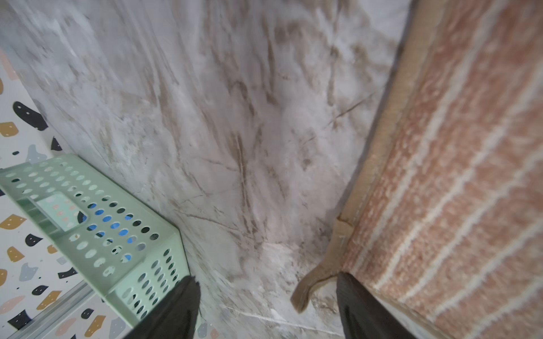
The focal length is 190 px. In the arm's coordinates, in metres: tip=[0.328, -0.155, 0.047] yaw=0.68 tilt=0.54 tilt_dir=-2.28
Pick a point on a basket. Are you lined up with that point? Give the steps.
Basket: at (121, 245)
Where the gripper would land: (296, 233)
Gap right in the image ~ -0.170 m
Gap up in the image ~ -0.068 m
Image right, in the arm's axes = (cos(yaw), sin(yaw)) = (cos(0.68), sin(0.68)) = (0.778, 0.629)
Image up, in the arm's axes = (-sin(yaw), cos(yaw)) = (-0.629, 0.778)
Move = gap right * image right + gap up * image up = -0.170 * (0.778, 0.629) + (-0.068) * (-0.629, 0.778) = (-0.089, -0.160) m
Goal = tip + move = (0.328, -0.155) + (-0.089, -0.160) = (0.239, -0.315) m
Length of the move = sqrt((-0.089)**2 + (-0.160)**2) = 0.183 m
Lined up (within 0.02 m)? 0.183 >= 0.02, so no
